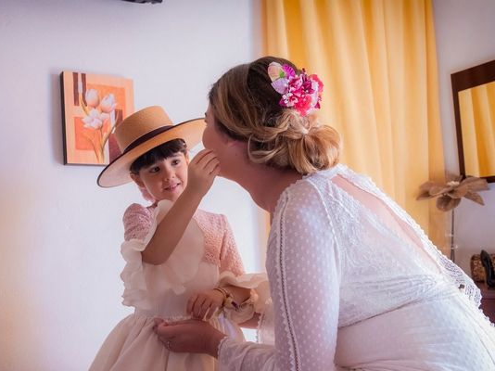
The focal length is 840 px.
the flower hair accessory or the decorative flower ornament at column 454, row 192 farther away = The decorative flower ornament
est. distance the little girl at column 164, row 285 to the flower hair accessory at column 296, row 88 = 0.55 meters
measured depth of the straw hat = 1.98 meters
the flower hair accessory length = 0.12 meters
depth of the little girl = 1.89 meters
